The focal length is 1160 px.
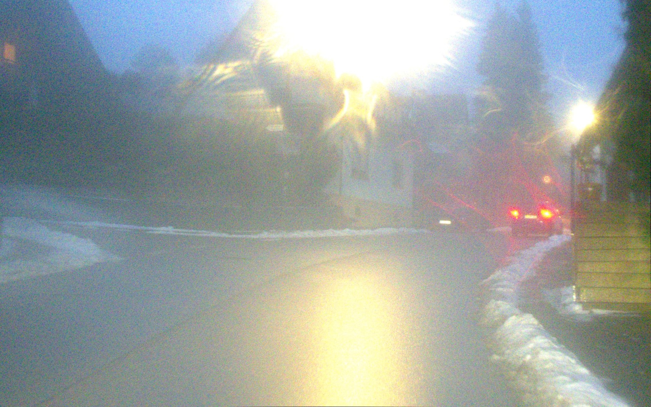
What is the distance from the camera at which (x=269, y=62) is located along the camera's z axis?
52.3 meters

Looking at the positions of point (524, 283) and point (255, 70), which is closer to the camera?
point (524, 283)

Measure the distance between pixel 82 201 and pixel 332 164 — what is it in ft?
39.9

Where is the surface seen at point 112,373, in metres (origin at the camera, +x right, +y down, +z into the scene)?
(-1.75, 1.43, 9.60)

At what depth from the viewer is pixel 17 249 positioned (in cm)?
2155

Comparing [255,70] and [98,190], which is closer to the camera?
[98,190]

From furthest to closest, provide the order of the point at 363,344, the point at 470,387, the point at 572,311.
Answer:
1. the point at 572,311
2. the point at 363,344
3. the point at 470,387

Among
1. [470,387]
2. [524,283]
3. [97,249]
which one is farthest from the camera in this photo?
[97,249]

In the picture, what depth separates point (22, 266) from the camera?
18235mm

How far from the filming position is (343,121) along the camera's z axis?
167 feet

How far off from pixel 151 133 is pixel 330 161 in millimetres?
10137

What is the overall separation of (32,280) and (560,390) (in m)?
11.2

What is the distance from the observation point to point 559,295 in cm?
1752

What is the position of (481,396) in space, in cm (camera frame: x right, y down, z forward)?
(120, 149, 883)

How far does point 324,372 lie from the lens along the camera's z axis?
998 centimetres

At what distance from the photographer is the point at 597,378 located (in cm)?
925

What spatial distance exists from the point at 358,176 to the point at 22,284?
114 feet

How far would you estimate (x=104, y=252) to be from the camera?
75.5ft

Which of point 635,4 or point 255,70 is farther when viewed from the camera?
point 255,70

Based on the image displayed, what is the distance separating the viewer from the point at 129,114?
123 feet

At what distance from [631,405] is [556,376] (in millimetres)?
879

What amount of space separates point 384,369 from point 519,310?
13.5ft

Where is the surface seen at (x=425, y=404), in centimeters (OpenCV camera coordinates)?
(75, 151, 858)
